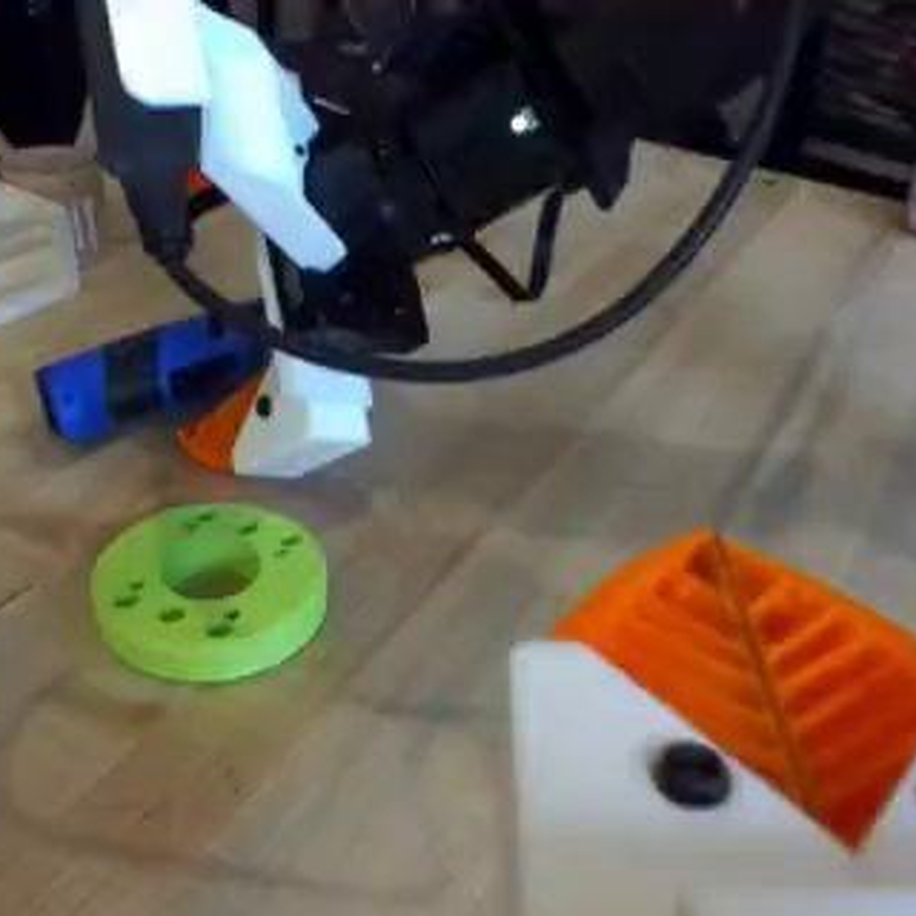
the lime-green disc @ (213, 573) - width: 3 inches
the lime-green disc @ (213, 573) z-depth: 17 inches
